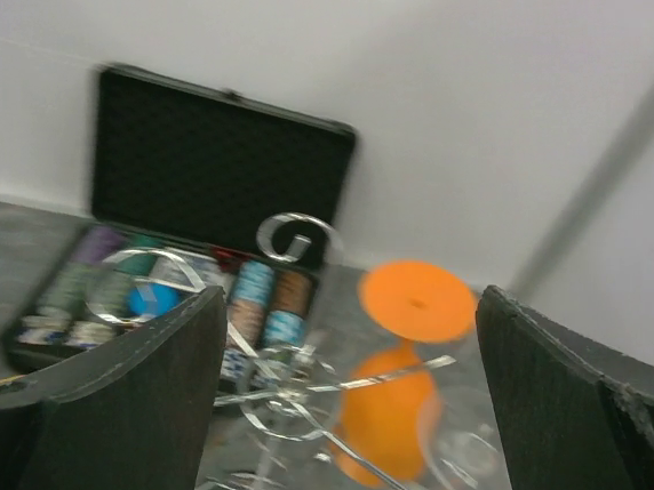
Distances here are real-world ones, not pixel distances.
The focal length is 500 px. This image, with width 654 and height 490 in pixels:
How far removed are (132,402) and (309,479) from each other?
52.1 centimetres

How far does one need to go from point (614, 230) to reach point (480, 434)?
512 millimetres

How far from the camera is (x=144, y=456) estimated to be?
0.093 metres

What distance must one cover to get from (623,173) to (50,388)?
73.9 cm

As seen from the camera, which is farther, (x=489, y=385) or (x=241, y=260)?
(x=241, y=260)

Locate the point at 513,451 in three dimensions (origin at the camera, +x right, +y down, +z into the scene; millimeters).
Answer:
(44, 48, 113)

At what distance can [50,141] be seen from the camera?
71.1 centimetres

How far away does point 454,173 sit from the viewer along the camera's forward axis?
709 mm

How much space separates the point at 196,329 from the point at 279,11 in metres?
0.543

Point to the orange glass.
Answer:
(393,410)

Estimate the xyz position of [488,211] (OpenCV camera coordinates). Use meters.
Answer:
(0.251, -0.051, 0.752)

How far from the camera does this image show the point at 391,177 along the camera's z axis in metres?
0.719

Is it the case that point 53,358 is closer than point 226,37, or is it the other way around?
point 53,358

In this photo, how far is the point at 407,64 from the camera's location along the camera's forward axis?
60.7 cm

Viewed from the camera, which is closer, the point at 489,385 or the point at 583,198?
the point at 489,385

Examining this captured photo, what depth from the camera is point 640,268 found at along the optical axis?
1.938ft

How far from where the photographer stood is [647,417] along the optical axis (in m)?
0.060

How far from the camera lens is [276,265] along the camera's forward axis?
695mm
